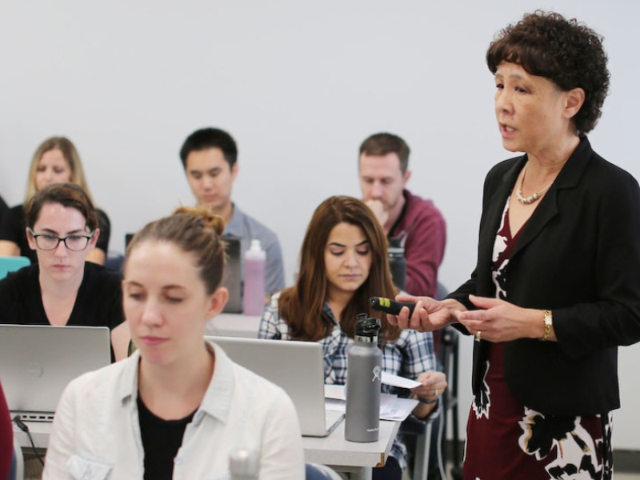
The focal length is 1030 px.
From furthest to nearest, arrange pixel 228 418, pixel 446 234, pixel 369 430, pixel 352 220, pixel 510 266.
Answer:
pixel 446 234 → pixel 352 220 → pixel 369 430 → pixel 510 266 → pixel 228 418

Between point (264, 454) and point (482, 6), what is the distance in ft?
11.3

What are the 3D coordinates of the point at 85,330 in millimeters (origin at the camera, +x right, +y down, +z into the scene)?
(-564, 216, 2482)

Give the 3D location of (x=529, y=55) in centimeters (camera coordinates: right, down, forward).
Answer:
(40, -35, 198)

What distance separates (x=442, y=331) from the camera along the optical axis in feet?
13.9

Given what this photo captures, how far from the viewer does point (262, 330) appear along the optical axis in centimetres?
315

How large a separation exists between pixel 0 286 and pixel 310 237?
927mm

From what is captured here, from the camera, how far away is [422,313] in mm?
2182

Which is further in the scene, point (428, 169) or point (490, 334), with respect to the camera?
point (428, 169)

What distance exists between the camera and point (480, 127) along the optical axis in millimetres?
4762

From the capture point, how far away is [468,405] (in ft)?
16.1

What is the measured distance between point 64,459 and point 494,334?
817 mm

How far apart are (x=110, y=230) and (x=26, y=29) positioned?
1.18 meters

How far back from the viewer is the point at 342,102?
4.90 m

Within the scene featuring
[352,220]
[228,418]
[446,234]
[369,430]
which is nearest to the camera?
[228,418]

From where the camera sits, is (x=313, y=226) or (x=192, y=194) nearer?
(x=313, y=226)

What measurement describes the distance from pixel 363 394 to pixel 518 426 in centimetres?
47

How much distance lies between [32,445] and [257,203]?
2625 mm

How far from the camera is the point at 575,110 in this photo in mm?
2031

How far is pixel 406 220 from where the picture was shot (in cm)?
445

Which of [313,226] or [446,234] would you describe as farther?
[446,234]

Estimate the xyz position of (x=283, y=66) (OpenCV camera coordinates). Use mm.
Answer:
(-174, -832, 4938)

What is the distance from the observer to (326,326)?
3.09m
